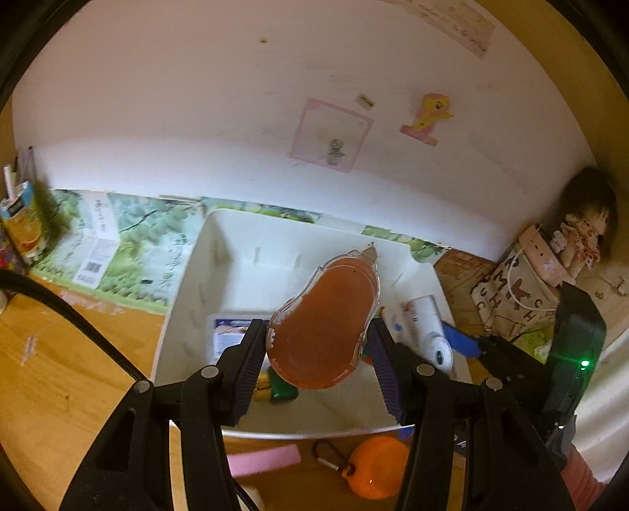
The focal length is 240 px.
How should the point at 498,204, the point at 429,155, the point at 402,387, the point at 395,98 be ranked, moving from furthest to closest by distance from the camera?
the point at 498,204 > the point at 429,155 > the point at 395,98 > the point at 402,387

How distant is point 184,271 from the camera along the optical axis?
0.202 metres

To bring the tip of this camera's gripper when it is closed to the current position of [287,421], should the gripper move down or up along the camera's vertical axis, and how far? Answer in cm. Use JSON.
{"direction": "down", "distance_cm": 12.1}

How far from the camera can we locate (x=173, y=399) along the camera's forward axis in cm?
6.2

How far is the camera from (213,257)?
0.977 ft

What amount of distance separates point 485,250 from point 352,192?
0.947ft

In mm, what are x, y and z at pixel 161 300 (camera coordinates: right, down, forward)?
(-195, 47, 260)

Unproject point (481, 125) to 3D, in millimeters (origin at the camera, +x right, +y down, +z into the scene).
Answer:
(198, -163, 201)

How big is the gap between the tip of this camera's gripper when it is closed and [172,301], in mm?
129

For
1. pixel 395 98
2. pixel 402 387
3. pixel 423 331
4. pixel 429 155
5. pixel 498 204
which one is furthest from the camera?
pixel 498 204

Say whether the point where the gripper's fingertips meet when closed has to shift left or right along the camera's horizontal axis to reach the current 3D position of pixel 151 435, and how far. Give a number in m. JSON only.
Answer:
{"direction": "left", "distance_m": 0.047}

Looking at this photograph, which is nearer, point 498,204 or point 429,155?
point 429,155

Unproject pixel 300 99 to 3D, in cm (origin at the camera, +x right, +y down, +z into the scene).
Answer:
(-1.4, -15.5, 19.1)

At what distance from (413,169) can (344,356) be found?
0.769 ft

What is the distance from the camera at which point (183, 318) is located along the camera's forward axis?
20.3cm

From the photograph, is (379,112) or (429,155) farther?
(429,155)

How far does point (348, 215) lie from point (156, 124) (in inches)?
10.08

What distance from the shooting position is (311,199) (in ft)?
0.911

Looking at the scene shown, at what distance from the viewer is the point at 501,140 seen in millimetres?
211

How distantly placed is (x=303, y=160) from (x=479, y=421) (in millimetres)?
256

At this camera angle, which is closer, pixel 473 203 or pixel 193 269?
pixel 193 269

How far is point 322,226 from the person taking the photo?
0.301 m

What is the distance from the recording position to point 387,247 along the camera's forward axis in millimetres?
331

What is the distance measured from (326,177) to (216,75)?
0.538 ft

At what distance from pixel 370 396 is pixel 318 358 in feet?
0.624

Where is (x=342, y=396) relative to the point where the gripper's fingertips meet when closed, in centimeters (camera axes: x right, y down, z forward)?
(3.0, 10.9, 10.2)

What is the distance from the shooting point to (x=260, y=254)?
1.080ft
